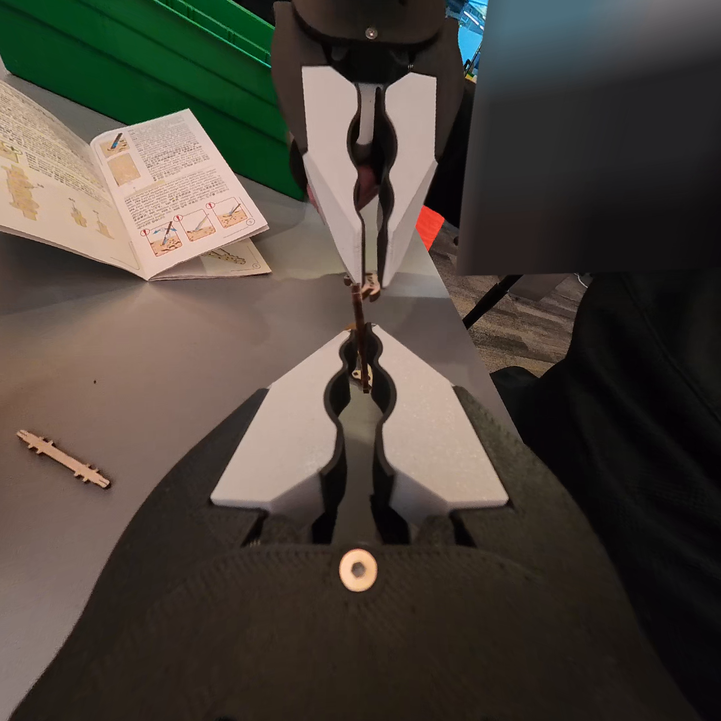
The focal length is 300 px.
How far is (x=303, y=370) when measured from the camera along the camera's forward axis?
0.10m

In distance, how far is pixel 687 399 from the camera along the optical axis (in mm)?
184

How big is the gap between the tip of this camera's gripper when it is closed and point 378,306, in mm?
149

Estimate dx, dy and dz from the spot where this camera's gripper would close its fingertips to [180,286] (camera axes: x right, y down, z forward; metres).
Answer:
(-0.123, -0.035, 0.055)

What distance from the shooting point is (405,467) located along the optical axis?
70 mm

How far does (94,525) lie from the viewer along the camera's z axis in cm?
12.0

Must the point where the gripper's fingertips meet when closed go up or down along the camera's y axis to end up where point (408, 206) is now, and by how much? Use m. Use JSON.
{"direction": "up", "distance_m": 0.055}

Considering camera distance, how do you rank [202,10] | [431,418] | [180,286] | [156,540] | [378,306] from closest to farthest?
[156,540], [431,418], [180,286], [378,306], [202,10]

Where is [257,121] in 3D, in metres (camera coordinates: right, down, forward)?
(-0.098, -0.228, 0.288)

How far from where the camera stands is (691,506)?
174 mm

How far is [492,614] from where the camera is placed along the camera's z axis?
0.145ft

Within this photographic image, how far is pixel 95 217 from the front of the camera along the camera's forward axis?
19.2 centimetres

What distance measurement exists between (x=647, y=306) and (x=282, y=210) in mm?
329

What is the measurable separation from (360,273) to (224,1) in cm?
47.1

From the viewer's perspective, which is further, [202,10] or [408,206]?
[202,10]

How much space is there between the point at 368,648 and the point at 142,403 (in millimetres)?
159

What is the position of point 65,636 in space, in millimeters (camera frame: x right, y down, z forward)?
(-99, 92, 101)

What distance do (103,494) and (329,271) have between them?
23.4cm

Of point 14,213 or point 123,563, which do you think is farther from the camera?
point 14,213

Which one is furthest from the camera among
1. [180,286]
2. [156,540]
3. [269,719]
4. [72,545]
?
[180,286]

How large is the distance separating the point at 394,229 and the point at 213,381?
0.427ft

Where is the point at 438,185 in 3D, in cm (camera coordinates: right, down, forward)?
(7.1, -15.9, 27.4)

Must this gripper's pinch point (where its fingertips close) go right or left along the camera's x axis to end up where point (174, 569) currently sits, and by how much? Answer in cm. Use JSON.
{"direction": "left", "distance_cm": 3.3}

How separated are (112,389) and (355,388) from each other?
0.14 m

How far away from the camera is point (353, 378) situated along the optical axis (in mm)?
222

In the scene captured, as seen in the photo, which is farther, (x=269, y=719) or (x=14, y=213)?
(x=14, y=213)

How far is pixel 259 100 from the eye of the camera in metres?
0.27
